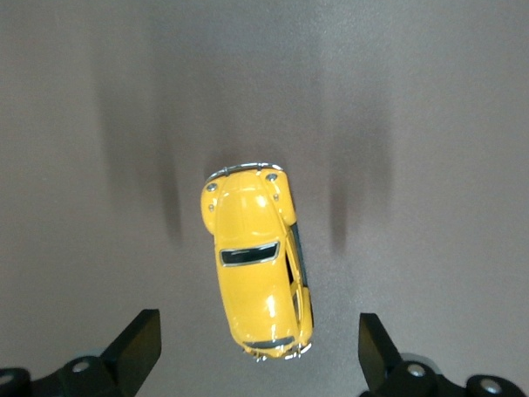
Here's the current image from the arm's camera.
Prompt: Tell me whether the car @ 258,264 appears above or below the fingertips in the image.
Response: above

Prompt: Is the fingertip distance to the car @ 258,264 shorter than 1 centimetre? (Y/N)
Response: N

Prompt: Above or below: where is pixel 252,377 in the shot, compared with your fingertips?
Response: below

